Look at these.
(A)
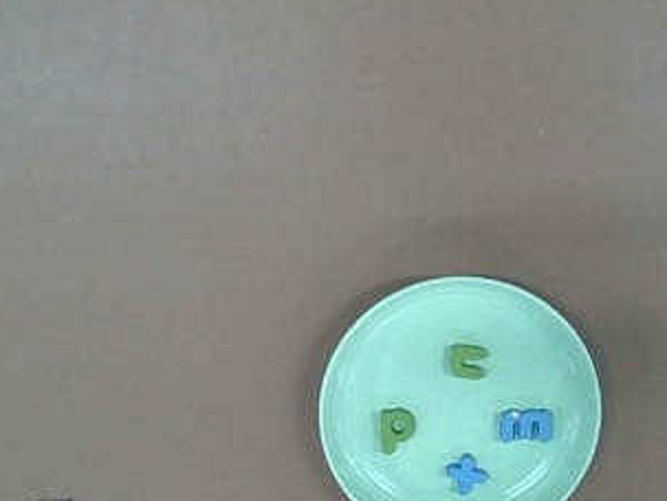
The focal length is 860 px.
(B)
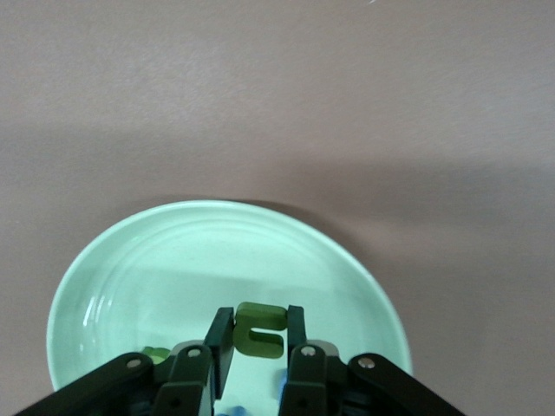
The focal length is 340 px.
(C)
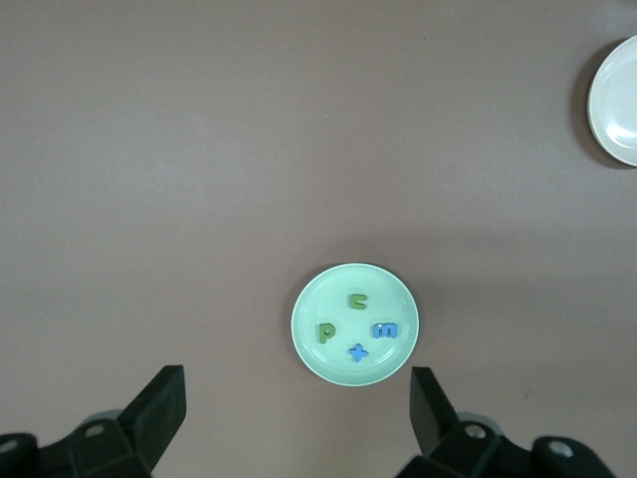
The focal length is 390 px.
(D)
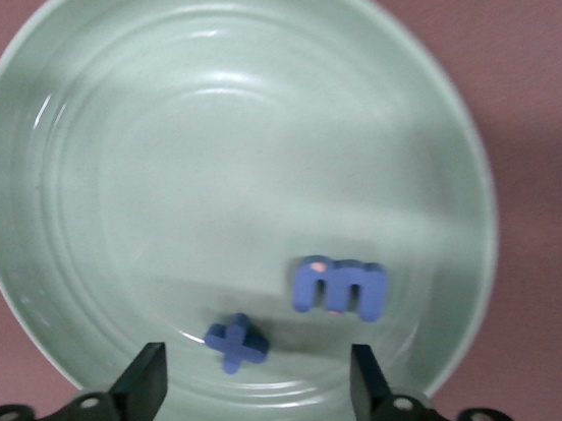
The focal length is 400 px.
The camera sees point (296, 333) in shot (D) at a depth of 172 millimetres.
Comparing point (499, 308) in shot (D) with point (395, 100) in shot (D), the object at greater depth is point (499, 308) in shot (D).
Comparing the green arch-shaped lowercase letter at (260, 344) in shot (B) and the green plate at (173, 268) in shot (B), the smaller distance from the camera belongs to the green arch-shaped lowercase letter.
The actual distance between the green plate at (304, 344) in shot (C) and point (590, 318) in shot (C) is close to 480 millimetres.
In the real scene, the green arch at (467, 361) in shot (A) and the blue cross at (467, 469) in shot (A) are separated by 80 millimetres, point to point.
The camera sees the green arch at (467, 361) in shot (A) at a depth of 613 millimetres.
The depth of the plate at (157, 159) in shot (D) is 161 millimetres.
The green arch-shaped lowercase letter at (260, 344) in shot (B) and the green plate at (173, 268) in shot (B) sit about 72 millimetres from each other.
